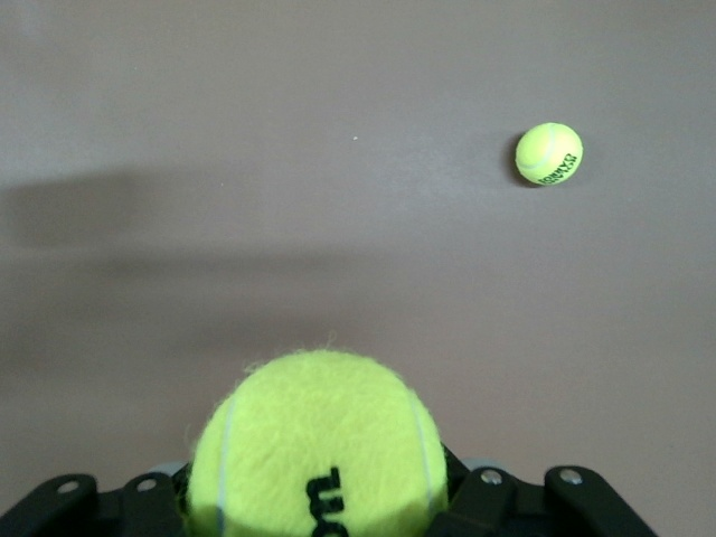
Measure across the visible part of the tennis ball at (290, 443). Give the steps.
Actual size ≈ 6.0 cm
Edge pixels: (198, 443), (441, 443)
Apparent size = 441 - 198 = 243 px
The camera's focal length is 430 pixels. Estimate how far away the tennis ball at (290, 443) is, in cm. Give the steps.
Depth = focal length · actual size / apparent size = 430 · 6.0 / 243 = 10.6 cm
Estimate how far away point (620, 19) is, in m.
0.493
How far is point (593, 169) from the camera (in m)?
0.516
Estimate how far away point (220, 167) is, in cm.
52.8
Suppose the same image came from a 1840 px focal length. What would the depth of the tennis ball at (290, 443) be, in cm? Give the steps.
Depth = focal length · actual size / apparent size = 1840 · 6.0 / 243 = 45.4 cm
